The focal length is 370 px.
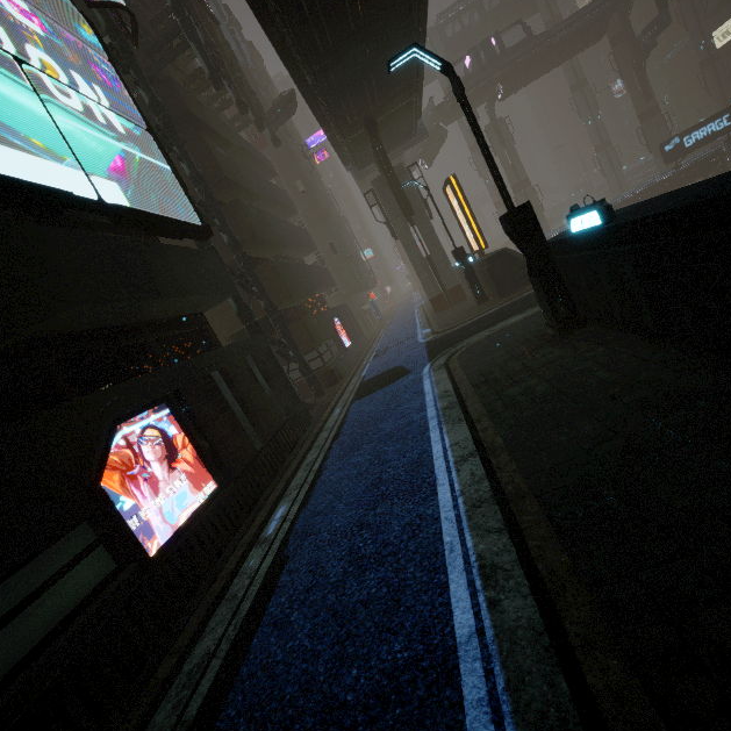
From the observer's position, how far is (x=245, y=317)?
44.2 feet

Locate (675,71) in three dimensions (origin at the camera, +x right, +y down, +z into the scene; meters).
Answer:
(61.38, -58.17, 73.93)

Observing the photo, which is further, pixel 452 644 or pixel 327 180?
pixel 327 180

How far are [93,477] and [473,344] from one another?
10.1 metres

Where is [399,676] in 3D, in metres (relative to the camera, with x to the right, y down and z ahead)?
(0.27, 2.52, 3.00)

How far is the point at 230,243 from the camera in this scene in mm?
15583

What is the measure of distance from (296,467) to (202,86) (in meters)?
21.6

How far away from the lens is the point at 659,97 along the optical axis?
74477 mm

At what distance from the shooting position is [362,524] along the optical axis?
17.6 feet

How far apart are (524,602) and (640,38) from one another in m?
61.1

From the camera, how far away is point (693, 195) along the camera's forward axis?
468 cm

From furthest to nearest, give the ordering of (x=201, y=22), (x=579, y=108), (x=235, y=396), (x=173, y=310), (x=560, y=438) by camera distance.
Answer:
(x=579, y=108)
(x=201, y=22)
(x=173, y=310)
(x=235, y=396)
(x=560, y=438)

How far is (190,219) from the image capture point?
10.9m

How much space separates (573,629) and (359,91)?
19755 millimetres

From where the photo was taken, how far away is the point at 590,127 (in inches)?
2128

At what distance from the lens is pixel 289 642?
395cm

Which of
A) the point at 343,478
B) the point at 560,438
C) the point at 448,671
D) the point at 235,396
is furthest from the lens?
the point at 235,396

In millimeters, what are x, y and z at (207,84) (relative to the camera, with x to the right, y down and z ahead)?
(-8447, -15033, 19857)

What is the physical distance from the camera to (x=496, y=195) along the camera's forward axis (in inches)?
2262

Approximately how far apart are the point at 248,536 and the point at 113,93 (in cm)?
1202

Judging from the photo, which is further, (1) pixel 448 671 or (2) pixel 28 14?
(2) pixel 28 14

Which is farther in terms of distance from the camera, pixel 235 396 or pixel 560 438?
pixel 235 396

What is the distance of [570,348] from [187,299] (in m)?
9.20
